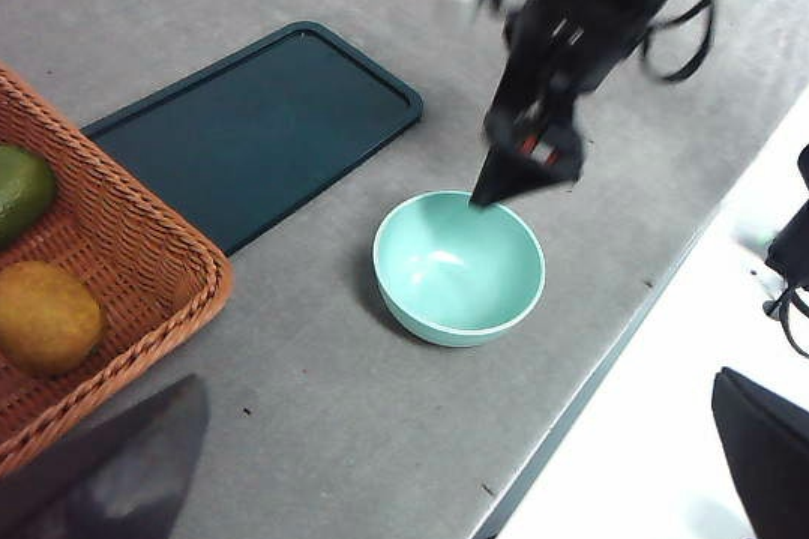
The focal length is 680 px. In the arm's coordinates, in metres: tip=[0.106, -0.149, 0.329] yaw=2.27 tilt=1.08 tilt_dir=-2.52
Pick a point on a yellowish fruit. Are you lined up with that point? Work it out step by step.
Yellowish fruit: pixel (36, 316)
Where the gripper would land if lowered straight down: below the image
Offset right in the image ≈ -0.209 m
Offset up in the image ≈ 0.157 m
Image right, in the arm's axes = (cos(yaw), sin(yaw)) = (cos(2.27), sin(2.27)) = (-0.644, 0.765)
Image up, in the arm's axes = (-sin(yaw), cos(yaw)) = (-0.765, -0.644)
Move = offset right × image right + offset up × image up = -0.209 × (-0.644, 0.765) + 0.157 × (-0.765, -0.644) = (0.014, -0.261) m
New position = tip + move = (0.106, -0.149) + (0.014, -0.261) = (0.120, -0.410) m
Distance to move = √(0.014² + (-0.261)²) = 0.261 m
Lined up (within 0.02 m)? 0.261 ≥ 0.02, so no
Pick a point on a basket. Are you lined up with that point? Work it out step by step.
Basket: pixel (135, 278)
Where the gripper would land if lowered straight down: below the image
Offset right in the image ≈ -0.180 m
Offset up in the image ≈ 0.216 m
Image right, in the arm's axes = (cos(yaw), sin(yaw)) = (cos(2.27), sin(2.27)) = (-0.644, 0.765)
Image up, in the arm's axes = (-sin(yaw), cos(yaw)) = (-0.765, -0.644)
Move = offset right × image right + offset up × image up = -0.180 × (-0.644, 0.765) + 0.216 × (-0.765, -0.644) = (-0.049, -0.277) m
New position = tip + move = (0.106, -0.149) + (-0.049, -0.277) = (0.057, -0.426) m
Distance to move = √((-0.049)² + (-0.277)²) = 0.281 m
Lined up (within 0.02 m)? 0.281 ≥ 0.02, so no
